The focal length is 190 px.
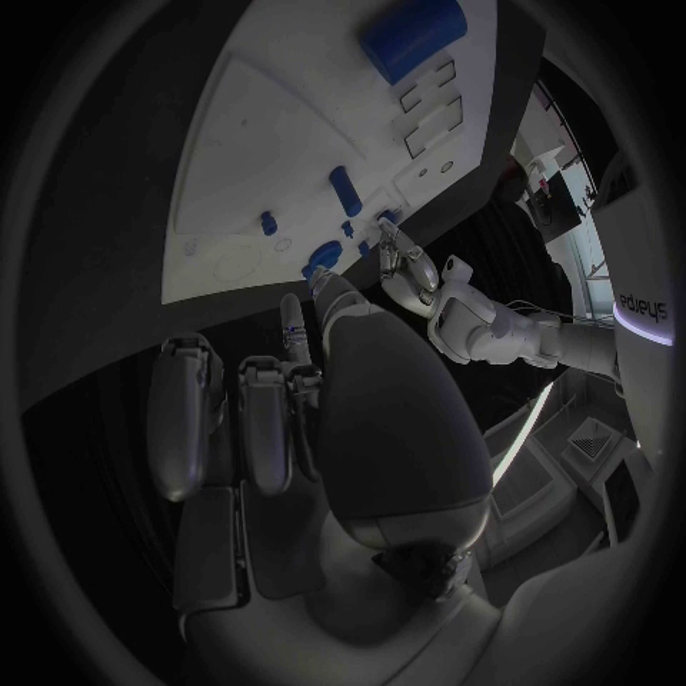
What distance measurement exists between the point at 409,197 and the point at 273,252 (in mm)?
224

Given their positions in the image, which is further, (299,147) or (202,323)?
(202,323)

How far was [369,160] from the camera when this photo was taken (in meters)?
0.17

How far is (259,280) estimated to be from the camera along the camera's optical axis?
0.942 feet

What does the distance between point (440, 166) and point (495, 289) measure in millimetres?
1181

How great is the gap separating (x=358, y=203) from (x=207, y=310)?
0.27 metres

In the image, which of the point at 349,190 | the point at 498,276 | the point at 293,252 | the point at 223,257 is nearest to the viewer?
the point at 349,190

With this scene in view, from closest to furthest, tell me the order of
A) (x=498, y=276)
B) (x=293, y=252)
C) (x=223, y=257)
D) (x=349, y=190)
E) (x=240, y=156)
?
(x=240, y=156) < (x=349, y=190) < (x=223, y=257) < (x=293, y=252) < (x=498, y=276)

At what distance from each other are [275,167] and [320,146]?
3.8 centimetres

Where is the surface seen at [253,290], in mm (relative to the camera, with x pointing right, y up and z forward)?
(-146, 71, 308)

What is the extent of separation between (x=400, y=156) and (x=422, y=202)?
162 millimetres

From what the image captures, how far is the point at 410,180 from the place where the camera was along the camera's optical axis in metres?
0.22

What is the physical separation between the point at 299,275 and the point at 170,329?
0.24m

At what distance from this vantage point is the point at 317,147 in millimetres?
119

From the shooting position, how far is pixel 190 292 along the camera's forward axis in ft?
0.65

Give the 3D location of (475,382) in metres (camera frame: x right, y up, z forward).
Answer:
(0.881, -0.206, 1.045)

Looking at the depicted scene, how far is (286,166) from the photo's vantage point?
12.0cm

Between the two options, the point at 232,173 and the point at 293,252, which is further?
the point at 293,252

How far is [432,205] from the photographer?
0.36m

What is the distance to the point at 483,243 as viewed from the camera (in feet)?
3.27

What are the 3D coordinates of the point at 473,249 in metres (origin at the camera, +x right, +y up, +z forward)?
(0.885, 0.489, 1.017)

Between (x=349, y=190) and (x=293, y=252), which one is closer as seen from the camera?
(x=349, y=190)

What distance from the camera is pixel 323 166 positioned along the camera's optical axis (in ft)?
0.46
